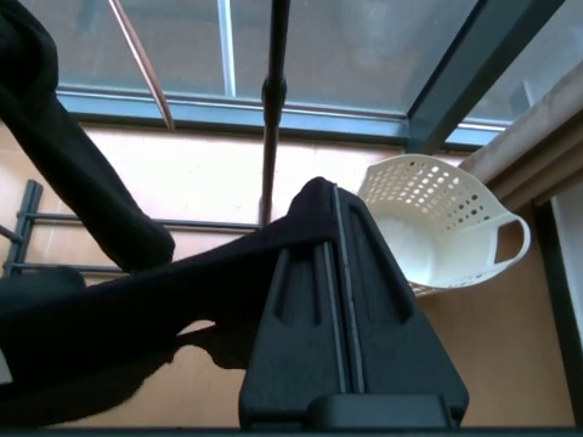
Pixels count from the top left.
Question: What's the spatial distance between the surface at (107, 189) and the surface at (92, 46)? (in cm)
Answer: It comes to 94.8 cm.

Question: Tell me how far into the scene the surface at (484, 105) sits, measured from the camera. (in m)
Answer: Depth: 1.337 m.

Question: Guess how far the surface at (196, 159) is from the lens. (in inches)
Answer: About 55.6 in from the camera.

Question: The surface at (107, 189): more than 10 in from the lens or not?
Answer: Yes

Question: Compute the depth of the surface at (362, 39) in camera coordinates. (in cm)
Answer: It's 114.1 cm away.

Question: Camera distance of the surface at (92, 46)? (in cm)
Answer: Roughly 120.4 cm.

